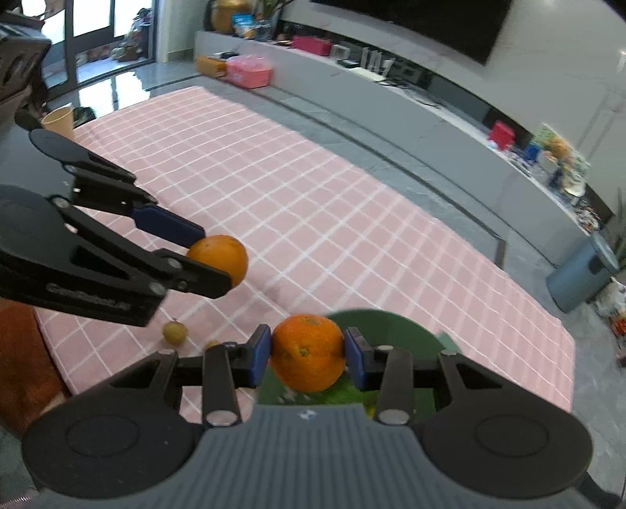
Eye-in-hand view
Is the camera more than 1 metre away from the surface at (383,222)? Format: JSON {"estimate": false}
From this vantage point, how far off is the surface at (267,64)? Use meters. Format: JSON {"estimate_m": 1.74}
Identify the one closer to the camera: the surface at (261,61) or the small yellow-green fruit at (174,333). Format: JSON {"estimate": "small yellow-green fruit at (174,333)"}
